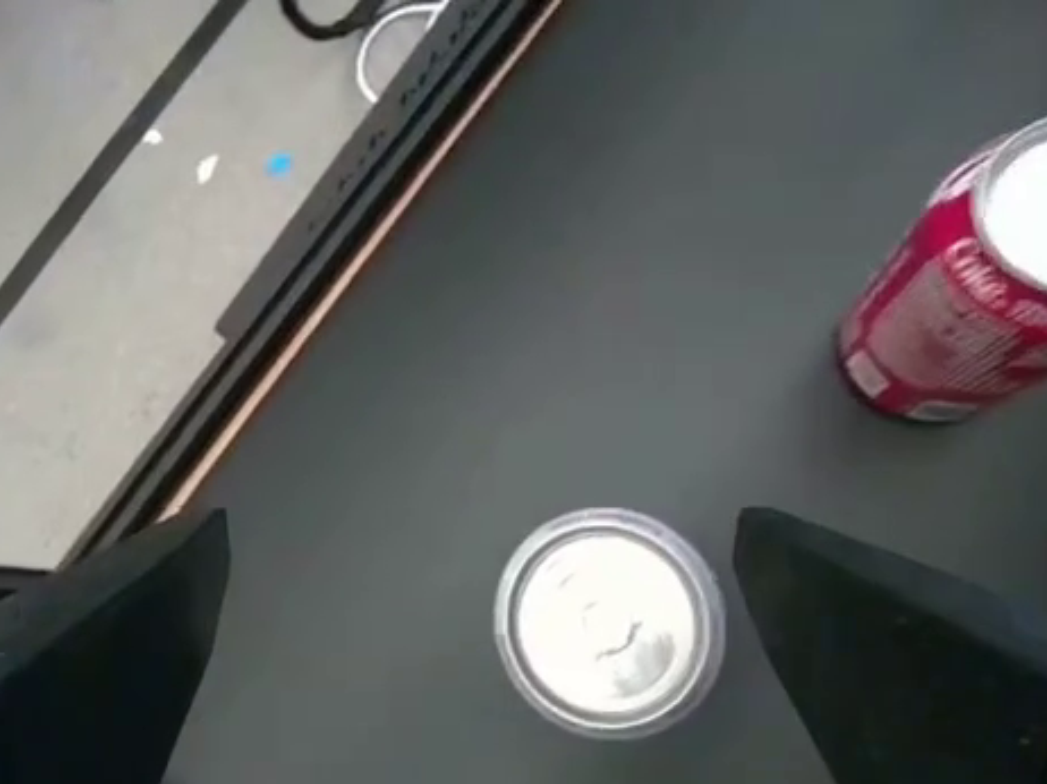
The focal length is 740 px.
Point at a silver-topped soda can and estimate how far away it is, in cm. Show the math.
Pixel: (608, 617)
Edges: (492, 624), (726, 624)
Apparent size = 726 - 492 = 234 px
True size ~ 6.5 cm
Depth = focal length * true size / apparent size = 740 * 6.5 / 234 = 20.6 cm
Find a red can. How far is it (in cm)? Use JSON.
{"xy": [1000, 270], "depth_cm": 19.6}
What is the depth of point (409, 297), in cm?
37.4
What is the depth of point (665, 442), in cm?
32.5
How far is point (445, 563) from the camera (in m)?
0.34
